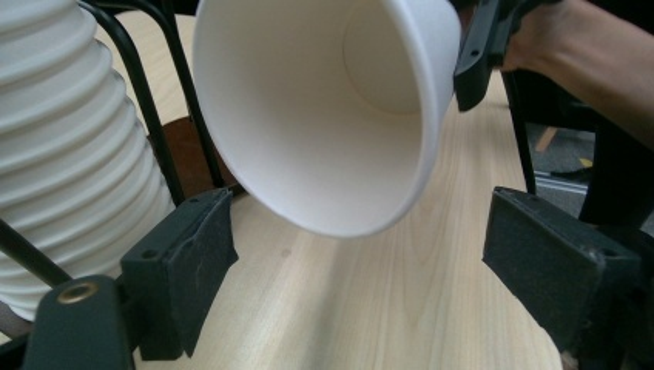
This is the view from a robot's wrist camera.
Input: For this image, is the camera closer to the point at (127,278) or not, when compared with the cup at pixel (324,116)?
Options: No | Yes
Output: Yes
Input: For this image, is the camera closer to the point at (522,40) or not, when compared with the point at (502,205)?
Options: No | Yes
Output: No
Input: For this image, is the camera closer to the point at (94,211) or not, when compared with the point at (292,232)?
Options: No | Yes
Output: Yes
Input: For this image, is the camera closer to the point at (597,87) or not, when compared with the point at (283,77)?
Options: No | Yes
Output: No
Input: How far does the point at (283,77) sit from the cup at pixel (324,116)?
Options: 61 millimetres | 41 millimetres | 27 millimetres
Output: 27 millimetres
